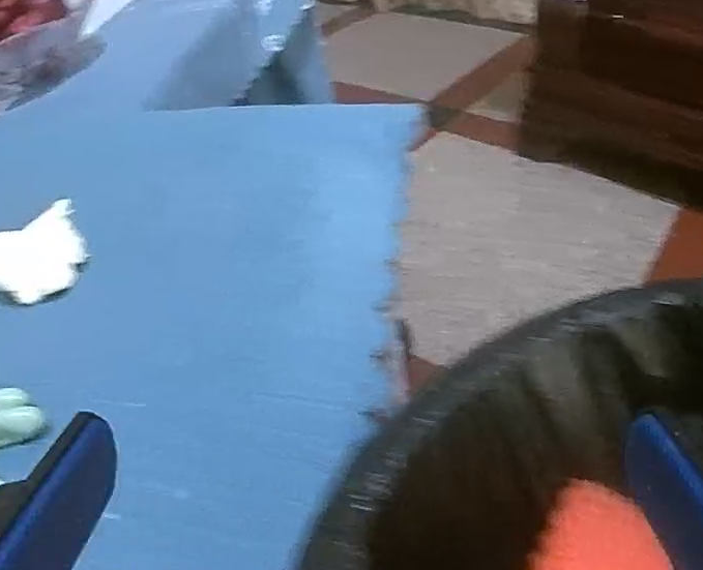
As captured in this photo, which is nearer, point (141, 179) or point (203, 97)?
point (141, 179)

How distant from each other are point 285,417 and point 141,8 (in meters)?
0.844

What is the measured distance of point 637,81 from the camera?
1.084 m

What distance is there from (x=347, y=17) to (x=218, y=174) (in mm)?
2009

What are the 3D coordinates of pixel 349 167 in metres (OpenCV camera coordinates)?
(-0.002, -0.085, 0.454)

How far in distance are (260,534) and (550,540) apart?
5.01 inches

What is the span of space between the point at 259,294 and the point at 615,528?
232mm

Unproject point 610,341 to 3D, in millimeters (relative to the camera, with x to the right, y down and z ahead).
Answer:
(122, 29, 285)

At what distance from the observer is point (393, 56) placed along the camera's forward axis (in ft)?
6.211

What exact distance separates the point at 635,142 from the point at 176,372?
3.616 ft

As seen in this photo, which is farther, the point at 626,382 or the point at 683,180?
the point at 683,180

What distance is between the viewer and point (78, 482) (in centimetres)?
9.6

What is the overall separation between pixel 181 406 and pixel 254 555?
0.095 meters

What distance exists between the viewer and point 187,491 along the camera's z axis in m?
0.275

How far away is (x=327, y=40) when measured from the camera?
2.087 meters

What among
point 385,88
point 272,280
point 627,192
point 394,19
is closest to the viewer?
point 272,280

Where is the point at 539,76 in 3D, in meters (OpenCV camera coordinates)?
(0.390, -0.429, 1.227)

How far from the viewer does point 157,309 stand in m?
0.370

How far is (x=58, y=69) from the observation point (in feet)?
2.326

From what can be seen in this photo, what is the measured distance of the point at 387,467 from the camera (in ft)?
0.791

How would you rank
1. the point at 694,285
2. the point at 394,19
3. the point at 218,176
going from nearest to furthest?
1. the point at 694,285
2. the point at 218,176
3. the point at 394,19

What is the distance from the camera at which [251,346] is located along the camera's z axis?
0.341 metres
